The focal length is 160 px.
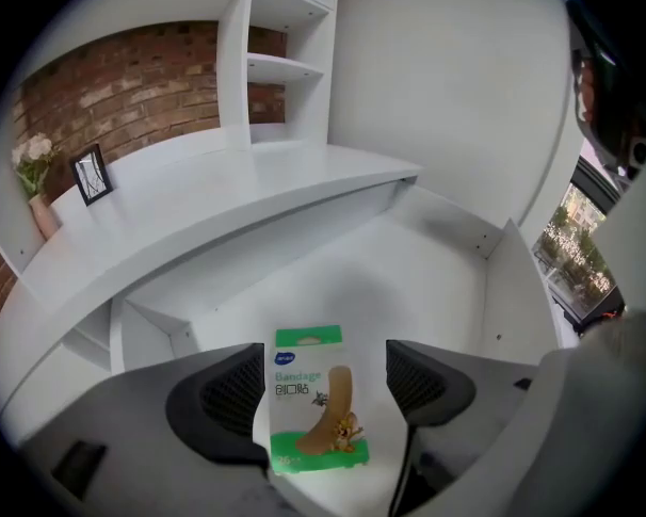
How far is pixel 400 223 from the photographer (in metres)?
0.338

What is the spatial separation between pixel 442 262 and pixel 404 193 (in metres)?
0.189

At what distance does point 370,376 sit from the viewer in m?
0.132

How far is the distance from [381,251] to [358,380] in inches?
7.87

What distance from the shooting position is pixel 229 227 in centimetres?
8.7

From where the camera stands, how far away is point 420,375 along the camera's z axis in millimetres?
51

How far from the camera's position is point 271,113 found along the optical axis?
57.4 cm

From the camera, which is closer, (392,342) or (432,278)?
(392,342)

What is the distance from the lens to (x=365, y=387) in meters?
0.125

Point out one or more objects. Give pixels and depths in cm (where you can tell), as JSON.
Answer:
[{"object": "open drawer", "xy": [452, 255], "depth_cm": 27.3}, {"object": "bandage packet", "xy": [316, 398]}, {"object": "brick wall", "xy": [134, 83]}]

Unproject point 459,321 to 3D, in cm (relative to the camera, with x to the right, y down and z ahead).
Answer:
(19.0, 8.7, 17.4)

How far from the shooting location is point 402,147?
567 millimetres

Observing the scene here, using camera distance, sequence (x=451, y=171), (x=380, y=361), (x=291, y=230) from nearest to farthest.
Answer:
(x=380, y=361) → (x=291, y=230) → (x=451, y=171)

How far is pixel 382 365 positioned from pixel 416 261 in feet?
0.599

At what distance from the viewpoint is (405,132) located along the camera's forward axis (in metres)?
0.528

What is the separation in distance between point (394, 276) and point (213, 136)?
2.276 ft

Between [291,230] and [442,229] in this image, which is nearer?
[291,230]

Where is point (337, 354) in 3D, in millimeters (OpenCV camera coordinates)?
(14, 98, 149)
